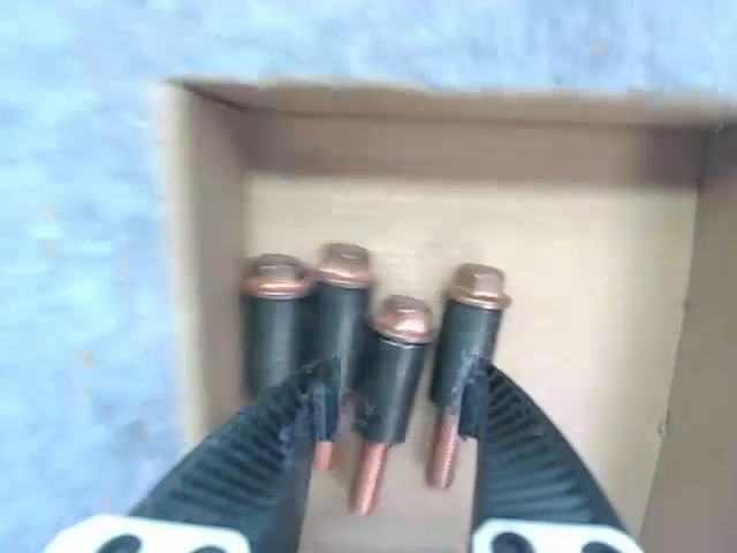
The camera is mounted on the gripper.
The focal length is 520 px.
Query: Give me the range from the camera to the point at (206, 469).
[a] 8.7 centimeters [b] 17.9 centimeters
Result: a
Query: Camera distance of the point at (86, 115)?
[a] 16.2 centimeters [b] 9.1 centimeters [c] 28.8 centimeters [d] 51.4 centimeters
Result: a
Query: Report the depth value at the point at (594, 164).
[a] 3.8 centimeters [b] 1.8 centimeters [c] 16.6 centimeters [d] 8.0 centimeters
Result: c
